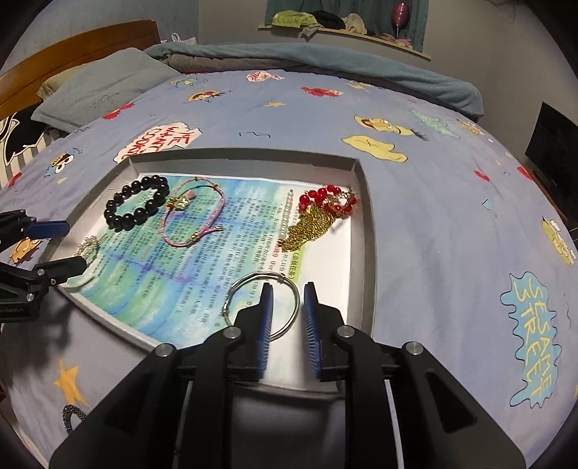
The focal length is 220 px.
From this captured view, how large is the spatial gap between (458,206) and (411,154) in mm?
124

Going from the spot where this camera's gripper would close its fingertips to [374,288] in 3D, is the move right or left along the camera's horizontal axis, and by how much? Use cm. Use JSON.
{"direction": "right", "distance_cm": 4.4}

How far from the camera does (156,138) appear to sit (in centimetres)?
32.0

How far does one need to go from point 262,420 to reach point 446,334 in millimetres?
133

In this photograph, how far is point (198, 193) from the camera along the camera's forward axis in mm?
217

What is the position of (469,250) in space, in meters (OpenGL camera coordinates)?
(0.185, -0.014, -0.167)

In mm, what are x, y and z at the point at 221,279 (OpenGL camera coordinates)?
(-45, -30, -152)

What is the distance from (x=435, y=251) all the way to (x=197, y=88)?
0.794 metres

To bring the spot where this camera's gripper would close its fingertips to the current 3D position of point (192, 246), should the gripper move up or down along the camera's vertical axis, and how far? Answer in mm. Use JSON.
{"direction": "up", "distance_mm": 28}

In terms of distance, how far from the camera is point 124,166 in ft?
0.755

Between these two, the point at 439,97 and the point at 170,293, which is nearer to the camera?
the point at 170,293

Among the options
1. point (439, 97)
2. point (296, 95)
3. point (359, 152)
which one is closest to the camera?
point (359, 152)

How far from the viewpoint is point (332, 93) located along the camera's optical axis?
543mm

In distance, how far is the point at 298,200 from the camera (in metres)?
0.204

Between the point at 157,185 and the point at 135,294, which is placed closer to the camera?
the point at 135,294

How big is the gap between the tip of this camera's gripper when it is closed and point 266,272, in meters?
0.032

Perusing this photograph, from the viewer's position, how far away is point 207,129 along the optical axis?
34.0 cm

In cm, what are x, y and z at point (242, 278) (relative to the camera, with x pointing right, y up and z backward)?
(-3.0, -2.9, -15.2)

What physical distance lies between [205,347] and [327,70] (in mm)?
1086

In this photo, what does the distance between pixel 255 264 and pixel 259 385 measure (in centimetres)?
9.2

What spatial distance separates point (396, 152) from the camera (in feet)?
0.965

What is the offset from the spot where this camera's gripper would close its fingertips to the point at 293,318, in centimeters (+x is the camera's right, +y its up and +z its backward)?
(0.4, -1.4, -0.3)

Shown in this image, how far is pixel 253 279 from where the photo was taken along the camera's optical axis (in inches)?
5.98

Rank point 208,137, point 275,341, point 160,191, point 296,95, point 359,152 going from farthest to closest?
1. point 296,95
2. point 208,137
3. point 359,152
4. point 160,191
5. point 275,341

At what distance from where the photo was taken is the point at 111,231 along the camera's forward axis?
0.183m

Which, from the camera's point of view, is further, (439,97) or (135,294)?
(439,97)

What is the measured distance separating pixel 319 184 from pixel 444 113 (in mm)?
808
